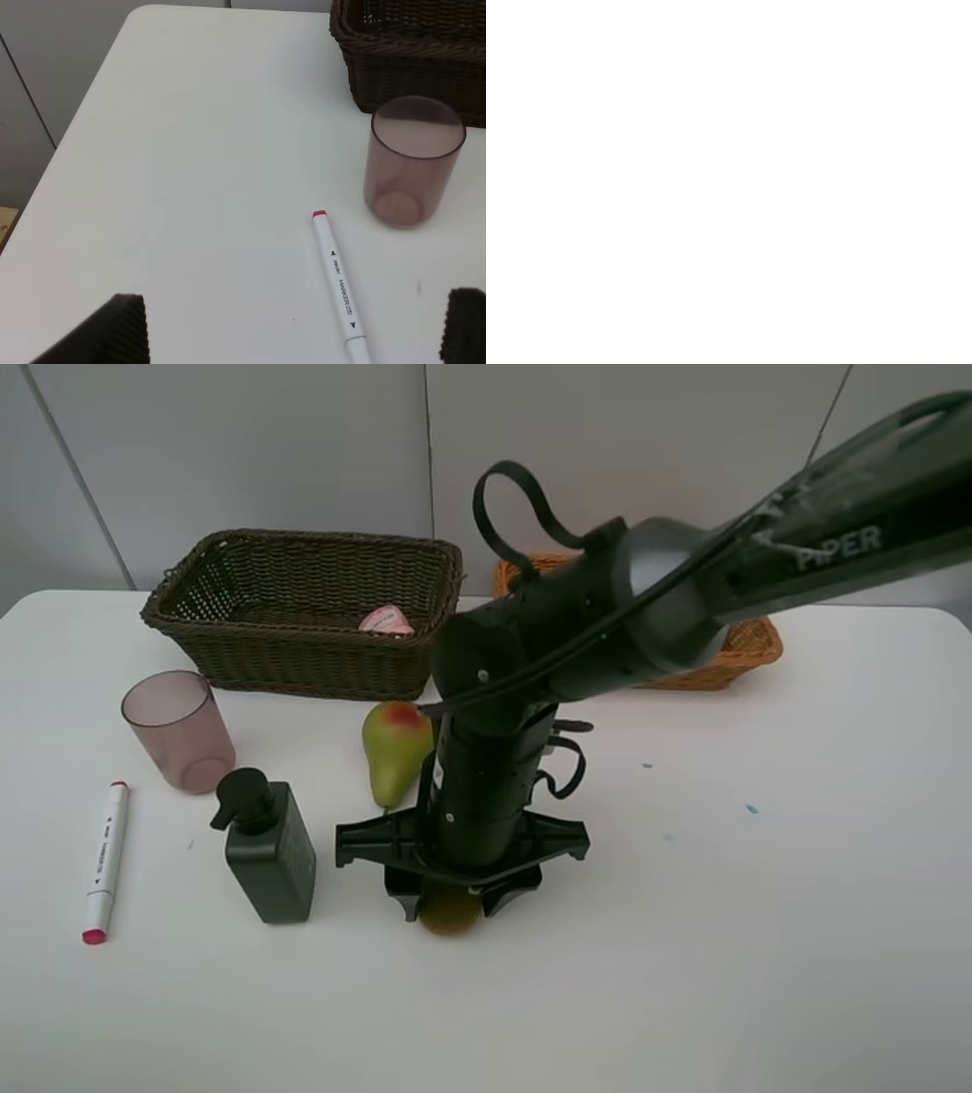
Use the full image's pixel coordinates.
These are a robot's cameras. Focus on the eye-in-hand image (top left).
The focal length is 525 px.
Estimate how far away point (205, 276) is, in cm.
38.4
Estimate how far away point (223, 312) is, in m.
0.365
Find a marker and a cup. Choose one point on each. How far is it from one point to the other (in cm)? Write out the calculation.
Marker: at (343, 294), depth: about 35.9 cm
Cup: at (414, 162), depth: about 34.3 cm
Offset in the image plane: about 9.9 cm
Depth offset = 35.9 - 34.3 = 1.6 cm
Total distance = sqrt(offset in the image plane^2 + depth offset^2) = sqrt(9.9^2 + 1.6^2) = 10.0 cm
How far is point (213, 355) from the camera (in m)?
0.345
